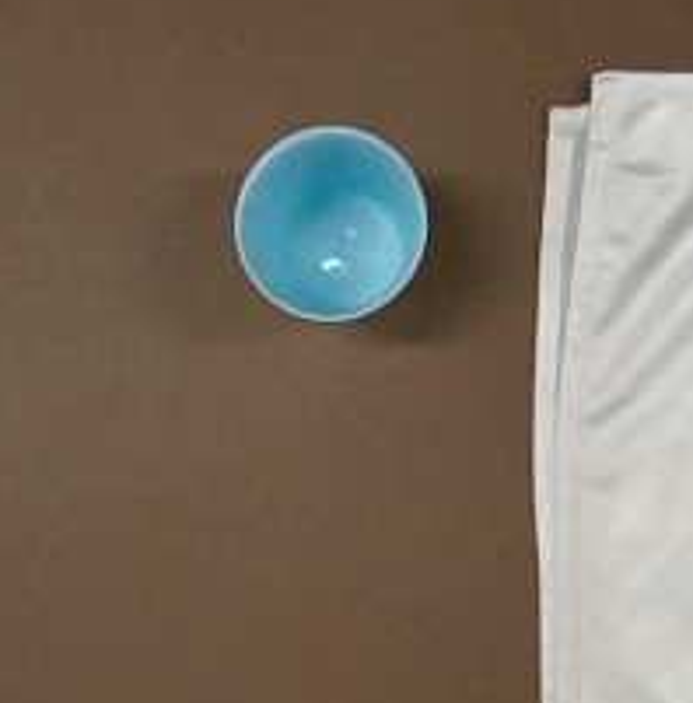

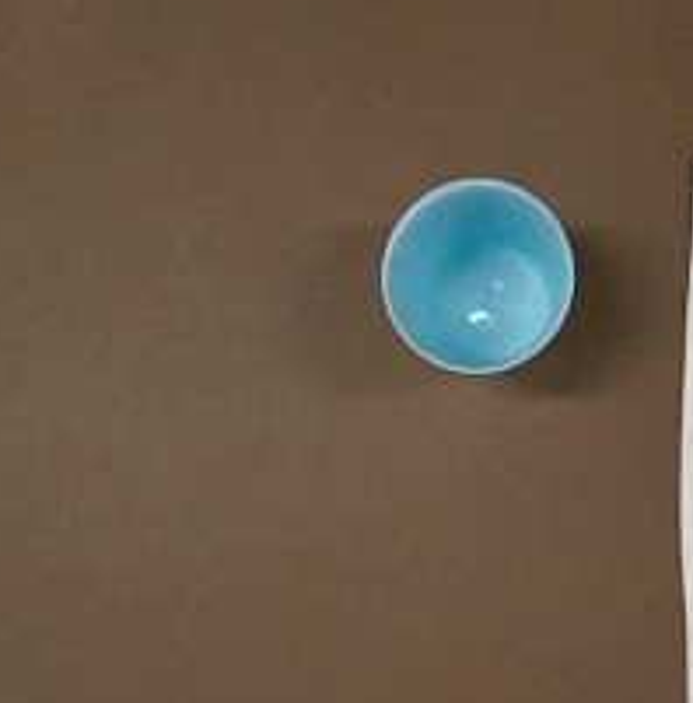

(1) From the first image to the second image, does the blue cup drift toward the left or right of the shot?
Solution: right
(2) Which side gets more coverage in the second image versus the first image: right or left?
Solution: left
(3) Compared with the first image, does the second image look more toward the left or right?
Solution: left
